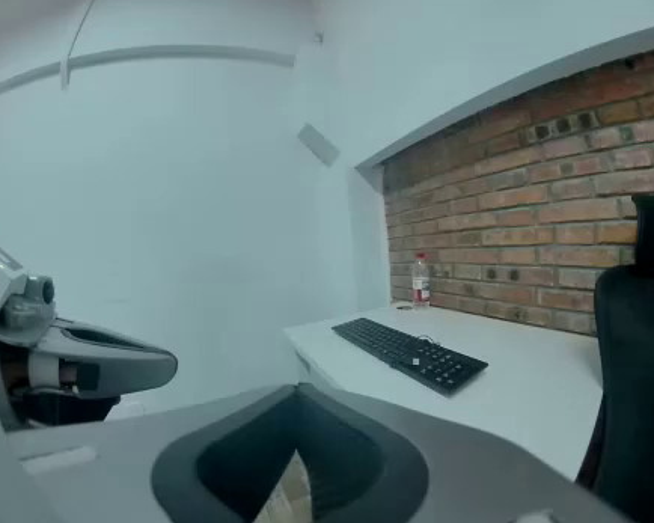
Tell me how far into the scene the point at (x=259, y=256) sits, measured from the camera. Measure in inches. Round it. Number only.
Answer:
39
Depth reading at the point at (x=397, y=252) in inches? Round it. Number only.
Answer:
43
Tell me which of the point at (x=282, y=344) and the keyboard is more distant from the lens. Don't guess: give "None" if it isn't shown.
Answer:
point at (x=282, y=344)
